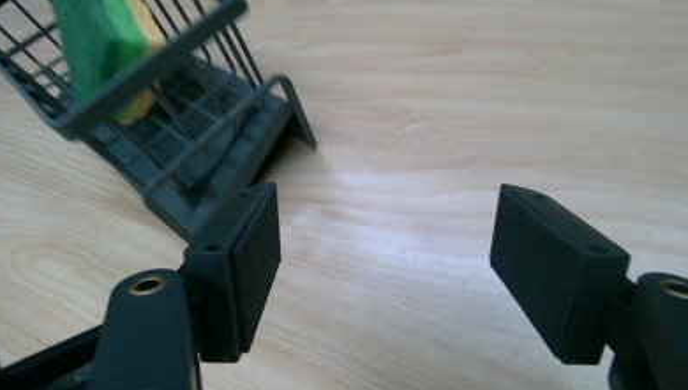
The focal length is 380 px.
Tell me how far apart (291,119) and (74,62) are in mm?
113

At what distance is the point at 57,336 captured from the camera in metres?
0.213

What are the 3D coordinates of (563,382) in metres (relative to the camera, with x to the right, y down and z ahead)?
(0.084, 0.072, 0.143)

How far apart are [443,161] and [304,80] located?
130 millimetres

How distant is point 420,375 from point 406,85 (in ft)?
0.583

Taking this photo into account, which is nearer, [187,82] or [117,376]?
[117,376]

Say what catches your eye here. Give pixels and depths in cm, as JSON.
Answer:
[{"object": "green-and-yellow sponge", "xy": [103, 37], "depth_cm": 17.9}]

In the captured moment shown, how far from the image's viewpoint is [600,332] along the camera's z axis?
0.226 feet

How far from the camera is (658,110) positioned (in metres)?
0.197

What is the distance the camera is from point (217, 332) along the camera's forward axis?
72mm

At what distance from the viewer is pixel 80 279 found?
0.232m

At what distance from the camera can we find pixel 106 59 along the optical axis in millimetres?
182

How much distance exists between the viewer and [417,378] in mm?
157

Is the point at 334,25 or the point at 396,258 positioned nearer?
the point at 396,258

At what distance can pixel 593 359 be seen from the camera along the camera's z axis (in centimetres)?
7.0

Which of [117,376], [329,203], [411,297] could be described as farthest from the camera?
[329,203]

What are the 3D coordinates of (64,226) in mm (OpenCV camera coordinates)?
(-187, 21, 260)

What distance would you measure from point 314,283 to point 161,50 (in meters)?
0.122
